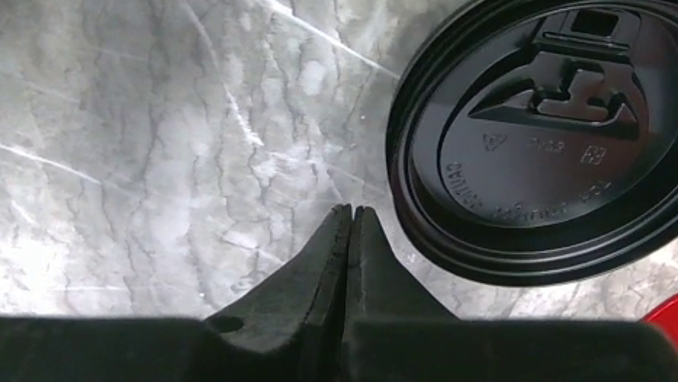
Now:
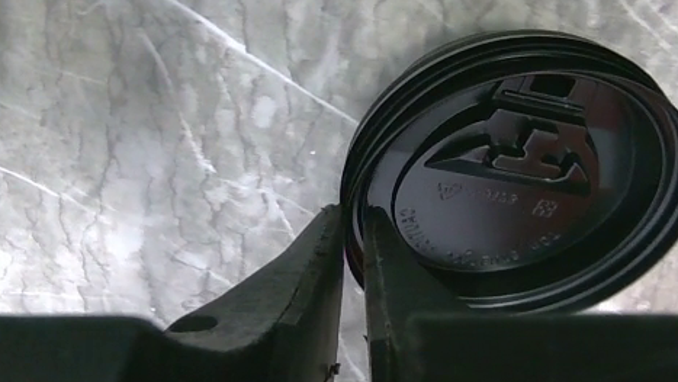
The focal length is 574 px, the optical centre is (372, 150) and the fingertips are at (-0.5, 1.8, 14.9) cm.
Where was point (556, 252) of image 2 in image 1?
[608, 201]
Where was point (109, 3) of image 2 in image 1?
out of view
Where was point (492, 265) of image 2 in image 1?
[542, 218]
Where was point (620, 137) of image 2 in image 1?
[668, 75]
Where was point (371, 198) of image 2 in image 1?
[415, 156]
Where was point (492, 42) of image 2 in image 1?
out of view
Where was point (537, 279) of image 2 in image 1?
[588, 231]
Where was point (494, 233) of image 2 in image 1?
[542, 184]
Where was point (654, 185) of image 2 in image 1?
out of view
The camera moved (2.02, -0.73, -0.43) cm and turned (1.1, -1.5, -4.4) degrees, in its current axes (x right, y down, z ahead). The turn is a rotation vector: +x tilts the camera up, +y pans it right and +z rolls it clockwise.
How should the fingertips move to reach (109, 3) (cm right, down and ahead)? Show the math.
Same point in image 1: out of view, so can't triangulate
Depth ≈ 15.0 cm
Right of the camera = (x - centre x) · depth / focal length = (109 - 372) · 15.0 / 574 = -6.9 cm
Down from the camera = (y - centre y) · depth / focal length = (3 - 150) · 15.0 / 574 = -3.8 cm
Offset = (right, down, depth) - fingertips = (-6.9, -3.8, 15.0) - (-0.5, 1.8, 14.9) = (-6.4, -5.6, 0.1) cm
Between the fingers? no
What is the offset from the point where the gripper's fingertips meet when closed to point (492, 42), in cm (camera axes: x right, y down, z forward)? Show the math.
Same point in image 1: out of view, so can't triangulate
Depth ≈ 14.2 cm
Right of the camera = (x - centre x) · depth / focal length = (492 - 372) · 14.2 / 574 = 3.0 cm
Down from the camera = (y - centre y) · depth / focal length = (42 - 150) · 14.2 / 574 = -2.7 cm
Offset = (right, down, depth) - fingertips = (3.0, -2.7, 14.2) - (-0.5, 1.8, 14.9) = (3.5, -4.5, -0.7) cm
Between the fingers? no
